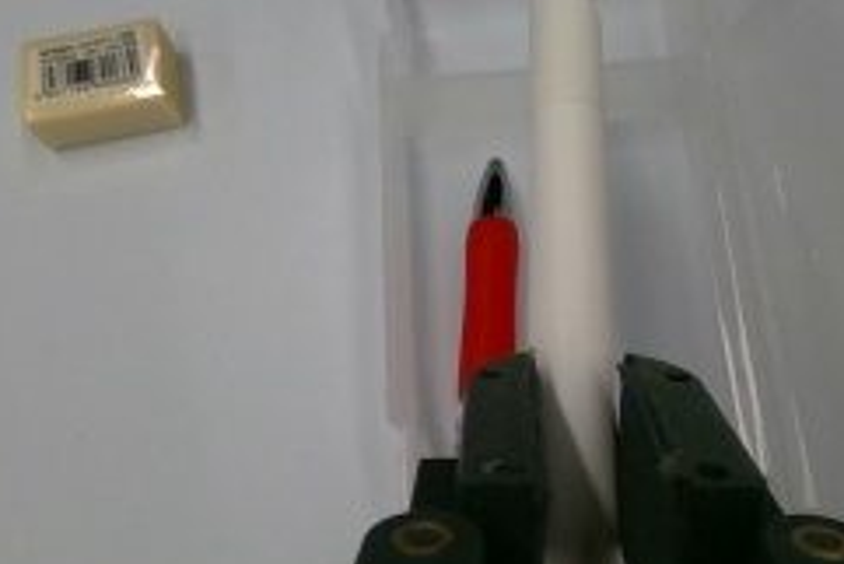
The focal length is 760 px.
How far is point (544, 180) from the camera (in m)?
0.098
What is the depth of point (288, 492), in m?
0.157
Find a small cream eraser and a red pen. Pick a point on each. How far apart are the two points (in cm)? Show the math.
Small cream eraser: at (99, 75), depth ≈ 17.2 cm
Red pen: at (492, 243), depth ≈ 15.8 cm
Offset across the image ≈ 9.8 cm
Depth offset = 17.2 - 15.8 = 1.4 cm
Straight-line distance = sqrt(offset across the image^2 + depth offset^2) = sqrt(9.8^2 + 1.4^2) = 9.9 cm
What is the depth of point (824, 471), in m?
0.156
